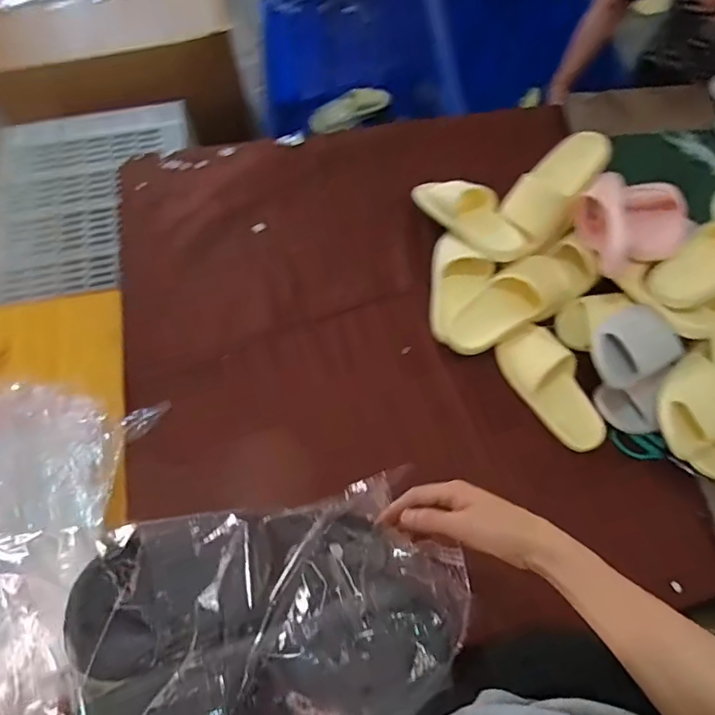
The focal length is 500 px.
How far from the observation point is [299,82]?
1.505 meters

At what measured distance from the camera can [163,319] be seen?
0.908 m

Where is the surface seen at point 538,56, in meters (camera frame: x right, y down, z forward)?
(0.593, -0.987, 1.644)

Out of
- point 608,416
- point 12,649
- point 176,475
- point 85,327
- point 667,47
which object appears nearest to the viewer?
point 12,649

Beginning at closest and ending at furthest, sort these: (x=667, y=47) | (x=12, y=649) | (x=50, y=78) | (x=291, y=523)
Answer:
(x=291, y=523), (x=12, y=649), (x=50, y=78), (x=667, y=47)

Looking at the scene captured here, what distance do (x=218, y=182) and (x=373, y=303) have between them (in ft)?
1.351

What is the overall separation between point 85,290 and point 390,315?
62.1cm

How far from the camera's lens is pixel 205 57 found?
1.317m

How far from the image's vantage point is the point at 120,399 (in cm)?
89.3

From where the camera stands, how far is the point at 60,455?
2.521 ft

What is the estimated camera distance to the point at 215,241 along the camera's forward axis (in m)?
0.966

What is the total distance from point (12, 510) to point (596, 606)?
0.745 meters

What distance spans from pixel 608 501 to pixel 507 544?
514mm

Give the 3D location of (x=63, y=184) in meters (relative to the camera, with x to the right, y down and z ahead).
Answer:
(-0.658, -0.388, 1.123)

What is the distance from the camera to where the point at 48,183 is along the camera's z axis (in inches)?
44.25

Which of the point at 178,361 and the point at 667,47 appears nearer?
the point at 178,361

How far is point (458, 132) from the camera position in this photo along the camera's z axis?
125.5 cm

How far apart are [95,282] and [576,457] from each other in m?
0.982

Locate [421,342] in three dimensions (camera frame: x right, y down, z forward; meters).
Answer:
(0.115, -0.027, 0.900)

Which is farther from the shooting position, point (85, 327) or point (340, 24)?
point (340, 24)

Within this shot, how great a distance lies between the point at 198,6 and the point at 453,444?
1291 millimetres

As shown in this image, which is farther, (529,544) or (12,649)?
(12,649)

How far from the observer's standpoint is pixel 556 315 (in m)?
0.908
